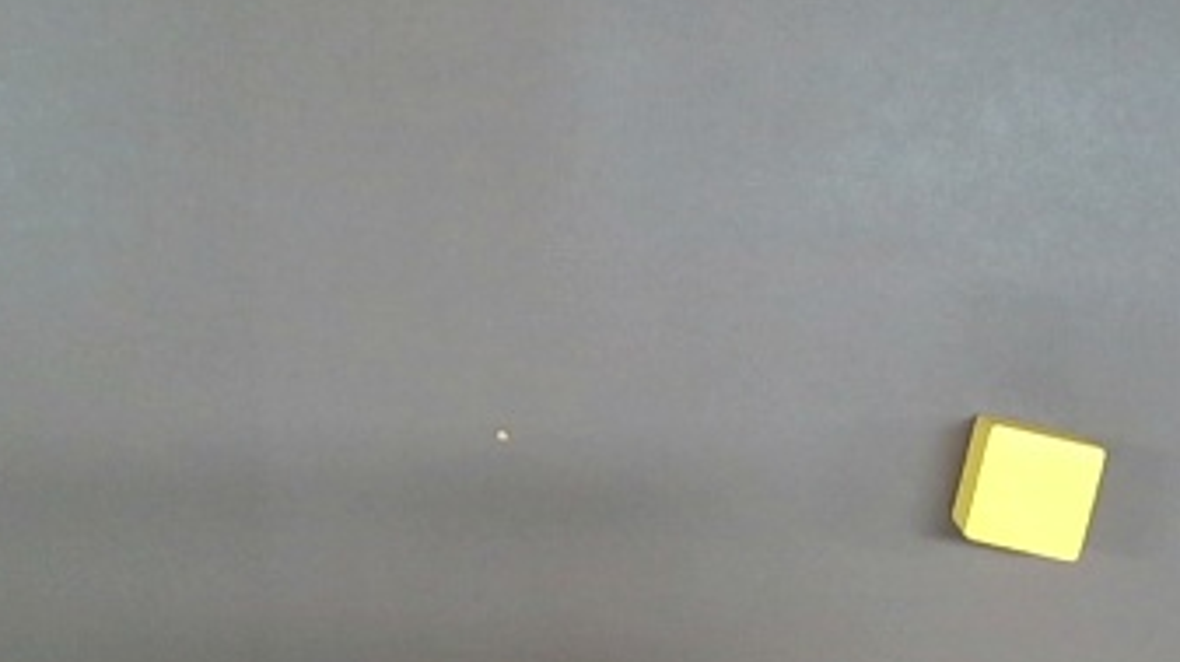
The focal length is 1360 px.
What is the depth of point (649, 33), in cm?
58.3
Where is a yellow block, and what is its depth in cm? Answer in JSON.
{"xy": [1031, 481], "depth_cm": 56.2}
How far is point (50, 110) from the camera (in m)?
0.596
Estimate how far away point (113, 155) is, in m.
0.598
